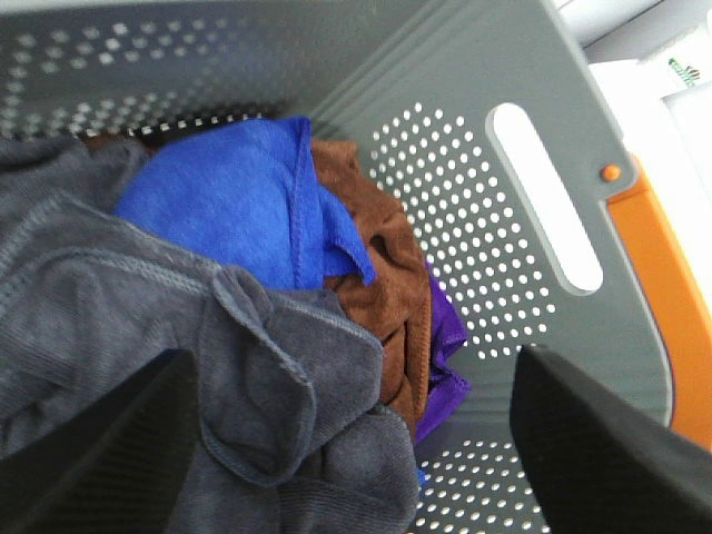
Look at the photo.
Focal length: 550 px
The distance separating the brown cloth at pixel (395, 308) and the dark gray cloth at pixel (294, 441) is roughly 13 cm.
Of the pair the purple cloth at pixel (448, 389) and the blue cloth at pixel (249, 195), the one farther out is the purple cloth.
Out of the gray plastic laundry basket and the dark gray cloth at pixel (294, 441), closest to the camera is the dark gray cloth.
